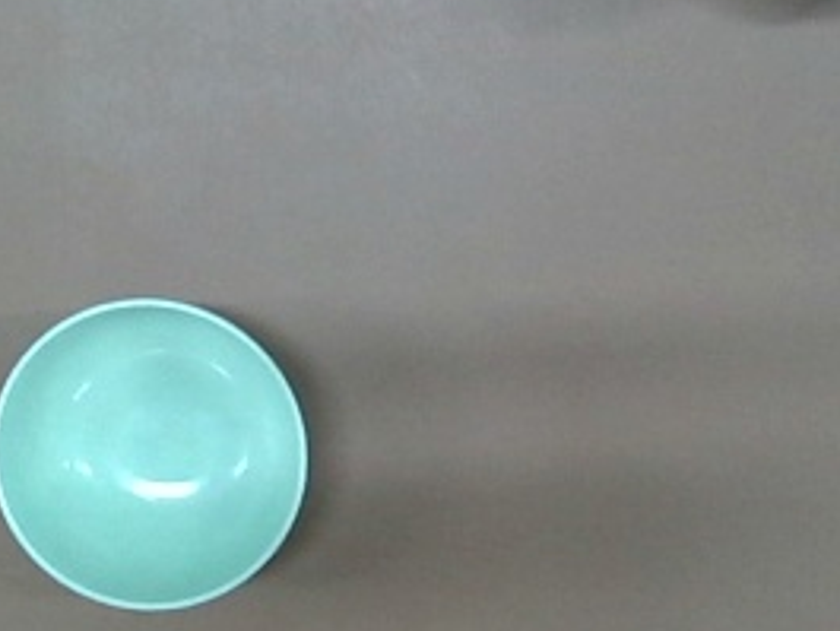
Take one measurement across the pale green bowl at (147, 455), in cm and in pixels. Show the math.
Actual size ≈ 13.7 cm
Opposite edges: (148, 299), (148, 610)
Size in the image = 610 - 299 = 311 px
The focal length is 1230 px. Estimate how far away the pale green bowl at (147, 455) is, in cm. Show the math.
Distance from the camera = focal length * actual size / size in the image = 1230 * 13.7 / 311 = 54.2 cm
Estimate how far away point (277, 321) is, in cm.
57.1
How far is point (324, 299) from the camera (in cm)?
56.9
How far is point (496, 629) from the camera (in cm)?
58.1
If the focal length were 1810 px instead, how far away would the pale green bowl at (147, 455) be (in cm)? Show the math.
Distance from the camera = focal length * actual size / size in the image = 1810 * 13.7 / 311 = 79.7 cm
